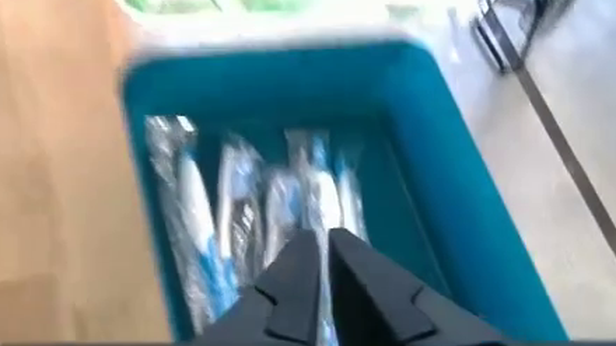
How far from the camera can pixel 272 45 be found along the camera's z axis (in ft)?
0.794

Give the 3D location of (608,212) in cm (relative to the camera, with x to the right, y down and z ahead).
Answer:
(106.0, 13.9, 164.7)

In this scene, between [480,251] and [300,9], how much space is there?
0.174 m

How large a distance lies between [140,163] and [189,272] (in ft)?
0.213

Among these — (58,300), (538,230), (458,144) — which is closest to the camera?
(58,300)

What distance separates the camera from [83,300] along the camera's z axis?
0.224 meters

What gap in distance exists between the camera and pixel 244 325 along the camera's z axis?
0.061 metres

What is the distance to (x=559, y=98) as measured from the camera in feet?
5.939

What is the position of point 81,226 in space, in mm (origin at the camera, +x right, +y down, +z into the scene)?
(-122, 29, 238)

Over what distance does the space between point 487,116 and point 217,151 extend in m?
1.536

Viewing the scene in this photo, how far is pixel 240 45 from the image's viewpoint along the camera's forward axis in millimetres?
233

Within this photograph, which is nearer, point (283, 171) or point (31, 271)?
point (31, 271)

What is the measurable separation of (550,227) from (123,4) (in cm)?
161.7

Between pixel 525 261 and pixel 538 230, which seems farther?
pixel 538 230

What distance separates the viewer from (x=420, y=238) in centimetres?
30.0

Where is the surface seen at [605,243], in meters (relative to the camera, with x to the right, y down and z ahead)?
(1.010, 0.238, 1.586)

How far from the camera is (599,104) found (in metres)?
1.885

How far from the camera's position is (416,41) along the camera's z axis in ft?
0.920

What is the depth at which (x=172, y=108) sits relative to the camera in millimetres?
258

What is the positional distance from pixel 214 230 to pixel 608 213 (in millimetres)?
1785

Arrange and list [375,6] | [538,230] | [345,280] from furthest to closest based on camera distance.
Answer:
[538,230] → [375,6] → [345,280]

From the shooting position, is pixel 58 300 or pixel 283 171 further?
pixel 283 171
